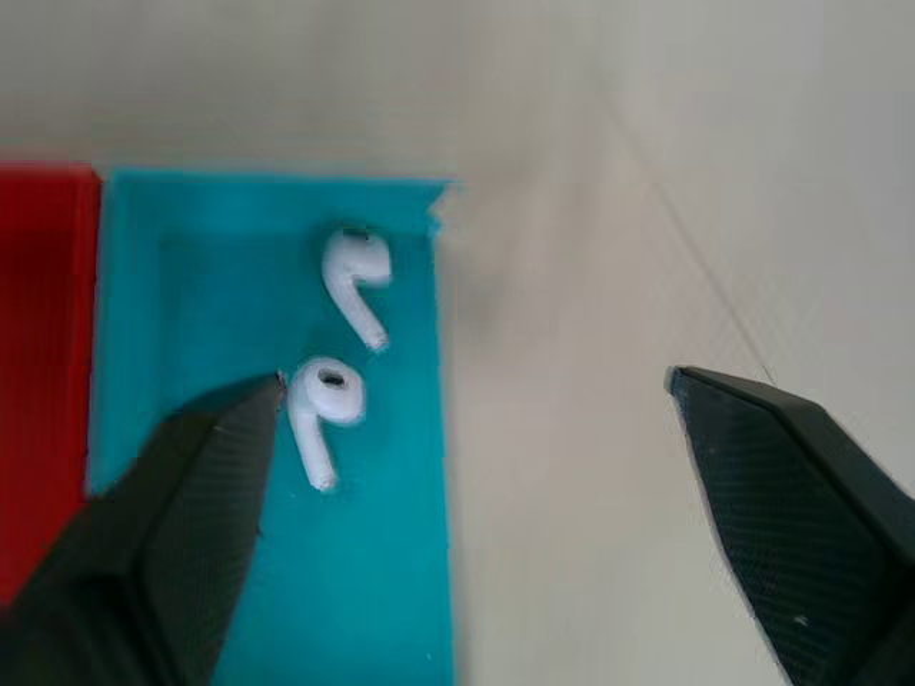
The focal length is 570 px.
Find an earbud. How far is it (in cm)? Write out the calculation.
Location: (309, 408)
Edges: (326, 358), (326, 490)
Apparent size = 490 - 358 = 132 px
Real size ≈ 3.7 cm
Depth = focal length × real size / apparent size = 570 × 3.7 / 132 = 16.0 cm
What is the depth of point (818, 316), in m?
0.22
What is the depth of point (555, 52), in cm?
21.4
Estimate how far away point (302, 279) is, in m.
0.17
